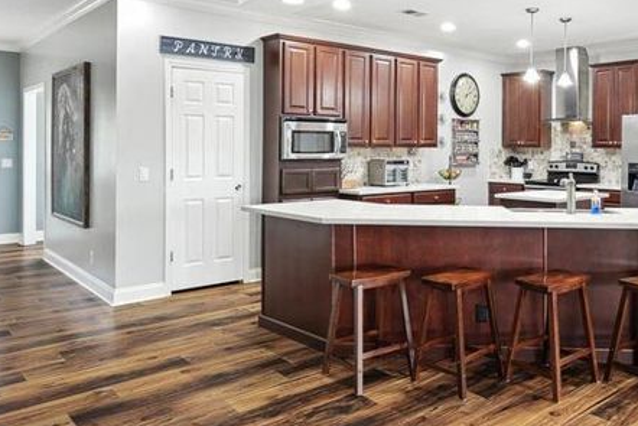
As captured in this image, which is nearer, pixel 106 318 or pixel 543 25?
pixel 106 318

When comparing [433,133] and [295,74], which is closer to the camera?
[295,74]

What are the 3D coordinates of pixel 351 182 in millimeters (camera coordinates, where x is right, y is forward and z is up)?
(371, 6878, 347)

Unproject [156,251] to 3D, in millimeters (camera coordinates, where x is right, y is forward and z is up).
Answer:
(-1376, 5676, -311)

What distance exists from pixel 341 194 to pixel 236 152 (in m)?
1.13

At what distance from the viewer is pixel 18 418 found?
337cm

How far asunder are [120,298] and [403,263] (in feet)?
8.72

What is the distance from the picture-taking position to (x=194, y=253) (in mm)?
5877

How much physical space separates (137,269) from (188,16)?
2.23 m

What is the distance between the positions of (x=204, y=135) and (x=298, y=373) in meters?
2.74

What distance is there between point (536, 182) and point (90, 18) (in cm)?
546

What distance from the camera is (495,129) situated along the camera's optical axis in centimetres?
832

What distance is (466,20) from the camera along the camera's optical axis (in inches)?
239

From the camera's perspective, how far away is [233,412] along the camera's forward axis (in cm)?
333

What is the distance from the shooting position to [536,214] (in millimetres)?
3750

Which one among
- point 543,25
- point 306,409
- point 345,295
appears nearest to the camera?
point 306,409

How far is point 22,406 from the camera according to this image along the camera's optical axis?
11.5 feet

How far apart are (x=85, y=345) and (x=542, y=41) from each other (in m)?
5.68

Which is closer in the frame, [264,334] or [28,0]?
[264,334]

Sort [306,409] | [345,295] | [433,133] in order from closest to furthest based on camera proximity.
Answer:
[306,409] < [345,295] < [433,133]

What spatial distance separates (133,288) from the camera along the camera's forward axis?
555cm

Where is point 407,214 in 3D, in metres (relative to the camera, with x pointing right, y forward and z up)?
(0.56, 3.90, 0.00)

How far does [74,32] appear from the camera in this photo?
631cm
